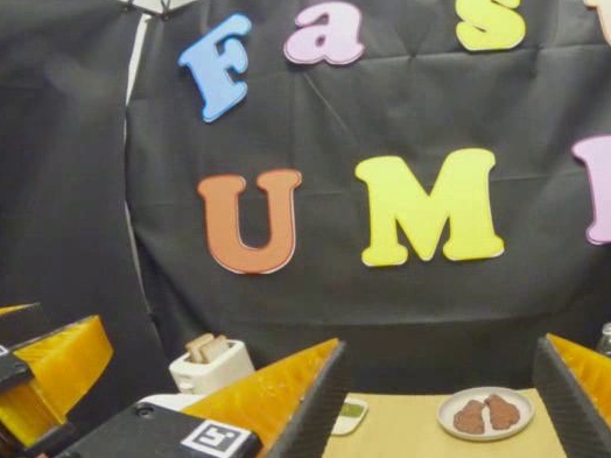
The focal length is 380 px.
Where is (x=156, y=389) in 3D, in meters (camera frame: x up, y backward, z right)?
(-0.524, -0.957, -0.484)

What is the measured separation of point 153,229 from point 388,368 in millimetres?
778

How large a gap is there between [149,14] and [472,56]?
3.502 ft

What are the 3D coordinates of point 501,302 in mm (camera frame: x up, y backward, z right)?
(-211, -794, 456)

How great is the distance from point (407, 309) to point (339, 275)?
7.66 inches

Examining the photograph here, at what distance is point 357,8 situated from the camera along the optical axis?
36.65 inches

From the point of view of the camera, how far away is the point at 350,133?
944 millimetres

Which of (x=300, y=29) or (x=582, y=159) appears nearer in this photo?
(x=582, y=159)

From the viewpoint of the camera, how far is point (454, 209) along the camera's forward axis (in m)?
0.852

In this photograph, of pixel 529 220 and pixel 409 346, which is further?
pixel 409 346

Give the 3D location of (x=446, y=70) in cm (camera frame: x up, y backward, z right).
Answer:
(47.3, -84.9, 34.3)

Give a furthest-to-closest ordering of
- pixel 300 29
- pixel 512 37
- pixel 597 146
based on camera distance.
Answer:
1. pixel 300 29
2. pixel 512 37
3. pixel 597 146

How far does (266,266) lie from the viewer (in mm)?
1014

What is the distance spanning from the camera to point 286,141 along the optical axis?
999 mm

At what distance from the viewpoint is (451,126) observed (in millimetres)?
852

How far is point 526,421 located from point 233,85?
1.194m

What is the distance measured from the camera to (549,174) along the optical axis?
754 millimetres

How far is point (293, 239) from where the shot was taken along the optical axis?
0.991 m

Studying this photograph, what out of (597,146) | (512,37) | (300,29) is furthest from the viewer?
(300,29)

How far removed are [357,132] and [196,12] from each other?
736 millimetres

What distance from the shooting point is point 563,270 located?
2.393ft

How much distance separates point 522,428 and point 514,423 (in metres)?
0.027
